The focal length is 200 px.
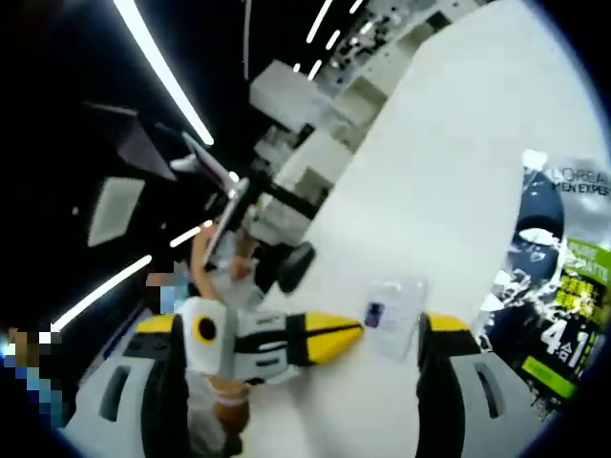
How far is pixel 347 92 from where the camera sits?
9.135 feet

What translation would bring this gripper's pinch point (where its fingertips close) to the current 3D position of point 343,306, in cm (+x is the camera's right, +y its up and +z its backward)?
(3.2, -2.5, -7.3)

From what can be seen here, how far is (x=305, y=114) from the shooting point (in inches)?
143.53

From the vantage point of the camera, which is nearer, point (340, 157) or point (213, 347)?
point (213, 347)

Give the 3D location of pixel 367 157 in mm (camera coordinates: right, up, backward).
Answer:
(126, 141, -364)

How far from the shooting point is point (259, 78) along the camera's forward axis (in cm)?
339.9

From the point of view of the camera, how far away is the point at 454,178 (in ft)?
0.476

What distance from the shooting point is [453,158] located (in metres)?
0.154

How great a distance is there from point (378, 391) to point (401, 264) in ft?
0.357

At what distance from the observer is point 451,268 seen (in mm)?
114

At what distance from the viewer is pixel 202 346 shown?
14.3 centimetres

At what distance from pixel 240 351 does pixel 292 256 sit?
0.699ft

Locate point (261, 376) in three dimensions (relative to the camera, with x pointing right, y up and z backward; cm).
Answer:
(-3.8, -13.6, -15.0)

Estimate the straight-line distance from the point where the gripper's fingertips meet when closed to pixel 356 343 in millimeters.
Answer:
63

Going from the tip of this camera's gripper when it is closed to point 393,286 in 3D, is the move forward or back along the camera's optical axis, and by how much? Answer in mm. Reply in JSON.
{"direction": "forward", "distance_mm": 29}

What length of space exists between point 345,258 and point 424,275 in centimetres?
12.5

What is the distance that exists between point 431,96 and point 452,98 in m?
0.072

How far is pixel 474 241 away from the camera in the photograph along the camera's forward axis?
0.341 ft

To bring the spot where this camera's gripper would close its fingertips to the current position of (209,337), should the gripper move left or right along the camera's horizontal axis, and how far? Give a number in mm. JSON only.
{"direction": "left", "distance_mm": 96}

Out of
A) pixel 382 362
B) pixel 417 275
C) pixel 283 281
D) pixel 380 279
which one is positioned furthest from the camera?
pixel 283 281

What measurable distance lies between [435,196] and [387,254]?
76 millimetres

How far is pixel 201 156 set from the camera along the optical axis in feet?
1.916

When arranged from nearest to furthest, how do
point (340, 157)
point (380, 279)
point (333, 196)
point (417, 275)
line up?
1. point (417, 275)
2. point (380, 279)
3. point (333, 196)
4. point (340, 157)

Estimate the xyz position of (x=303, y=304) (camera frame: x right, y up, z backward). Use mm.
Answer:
(1, -107, -278)

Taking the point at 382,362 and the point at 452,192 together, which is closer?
the point at 382,362

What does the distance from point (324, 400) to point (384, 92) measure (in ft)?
10.702
